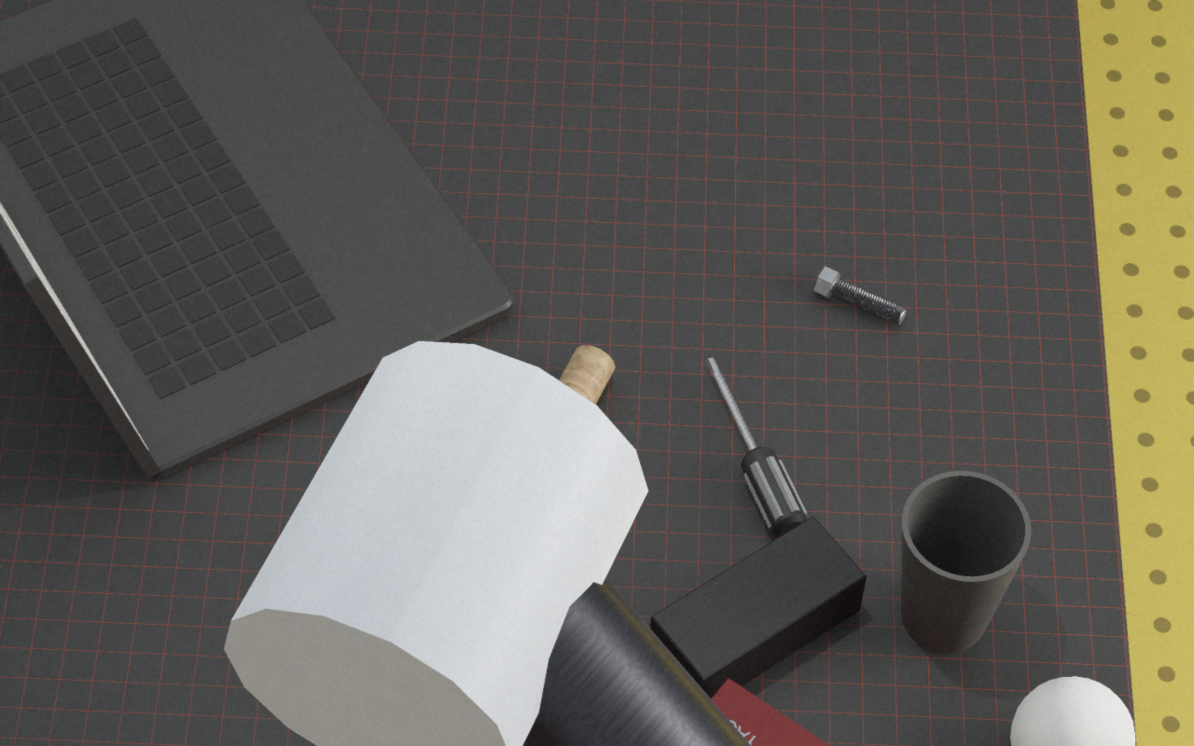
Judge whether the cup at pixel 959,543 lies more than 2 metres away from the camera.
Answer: nope
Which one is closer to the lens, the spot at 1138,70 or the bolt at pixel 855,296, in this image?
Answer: For the spot at 1138,70 versus the bolt at pixel 855,296, closer to the camera is the bolt at pixel 855,296.
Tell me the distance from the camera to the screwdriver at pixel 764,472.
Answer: Along the camera's viewing axis, the screwdriver at pixel 764,472 is 1.52 metres out.
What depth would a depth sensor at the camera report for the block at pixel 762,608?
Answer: Looking through the camera, the block at pixel 762,608 is about 1.45 metres away.
